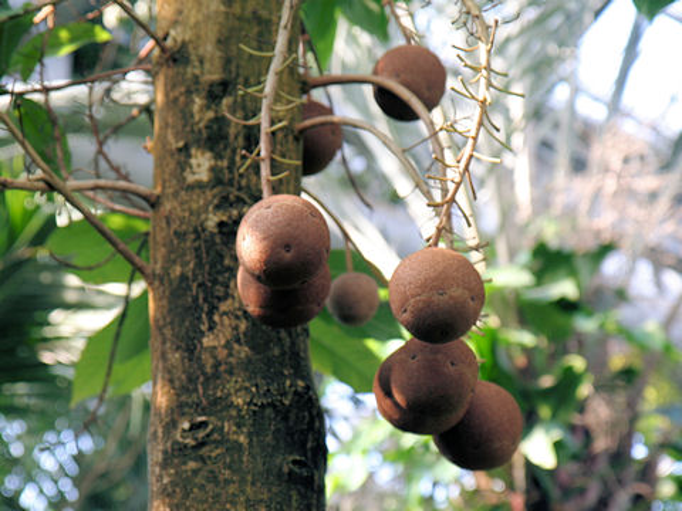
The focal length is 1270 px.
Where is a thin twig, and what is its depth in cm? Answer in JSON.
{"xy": [381, 138], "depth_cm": 200.2}
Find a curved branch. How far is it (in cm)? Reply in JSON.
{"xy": [395, 91], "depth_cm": 207.6}
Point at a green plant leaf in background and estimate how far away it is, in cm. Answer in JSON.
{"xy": [124, 356], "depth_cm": 263.7}
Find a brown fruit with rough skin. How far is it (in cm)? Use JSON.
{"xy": [426, 385], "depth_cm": 180.1}
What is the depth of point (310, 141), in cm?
227.9
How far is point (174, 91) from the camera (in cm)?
219.3
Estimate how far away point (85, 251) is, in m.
2.730
